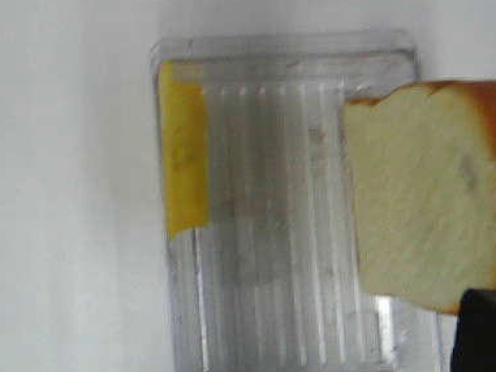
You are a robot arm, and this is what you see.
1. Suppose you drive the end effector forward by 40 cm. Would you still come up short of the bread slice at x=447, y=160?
Nope.
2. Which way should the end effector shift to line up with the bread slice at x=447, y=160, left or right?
Right.
